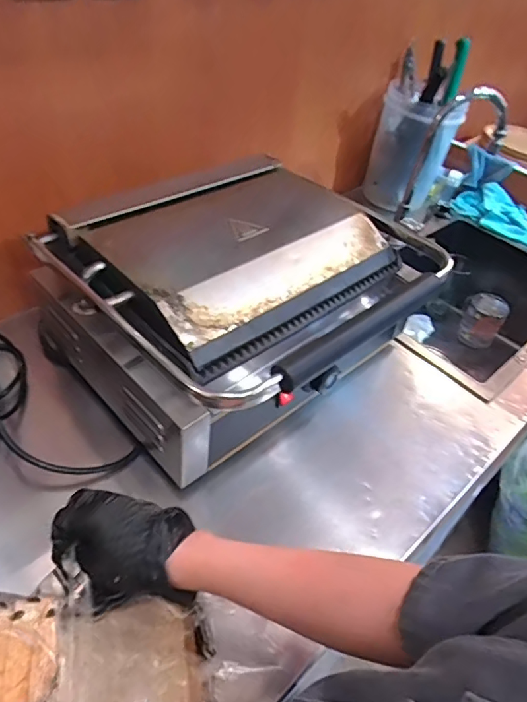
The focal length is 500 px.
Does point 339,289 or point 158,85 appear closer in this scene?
point 339,289

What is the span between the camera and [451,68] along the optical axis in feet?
3.23

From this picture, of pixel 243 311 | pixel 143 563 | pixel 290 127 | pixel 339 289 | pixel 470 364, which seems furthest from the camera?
pixel 470 364

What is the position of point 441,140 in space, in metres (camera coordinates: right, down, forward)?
(0.377, -0.446, 1.056)

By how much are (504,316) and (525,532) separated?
585 millimetres

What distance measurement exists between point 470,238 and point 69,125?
905mm

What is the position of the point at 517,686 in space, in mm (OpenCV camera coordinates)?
(102, 135, 201)

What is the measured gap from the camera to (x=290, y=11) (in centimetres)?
79.9

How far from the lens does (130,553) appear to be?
1.267 feet

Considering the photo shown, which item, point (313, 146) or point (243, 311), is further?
point (313, 146)

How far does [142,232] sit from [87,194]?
0.19 metres

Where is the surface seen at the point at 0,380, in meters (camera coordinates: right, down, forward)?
(-0.375, 0.042, 0.712)

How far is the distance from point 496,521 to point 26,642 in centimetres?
126.4

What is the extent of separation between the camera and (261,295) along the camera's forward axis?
557 mm

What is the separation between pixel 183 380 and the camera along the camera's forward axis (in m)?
0.43

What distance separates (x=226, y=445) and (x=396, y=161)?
768 mm

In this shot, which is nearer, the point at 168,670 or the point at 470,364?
the point at 168,670

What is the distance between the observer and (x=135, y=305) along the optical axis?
52.1 cm

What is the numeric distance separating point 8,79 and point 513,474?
130.6 centimetres

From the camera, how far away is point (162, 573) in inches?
15.05

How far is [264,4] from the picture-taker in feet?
2.41

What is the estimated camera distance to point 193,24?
0.69m

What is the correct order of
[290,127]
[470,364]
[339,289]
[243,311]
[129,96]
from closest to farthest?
1. [243,311]
2. [339,289]
3. [129,96]
4. [290,127]
5. [470,364]
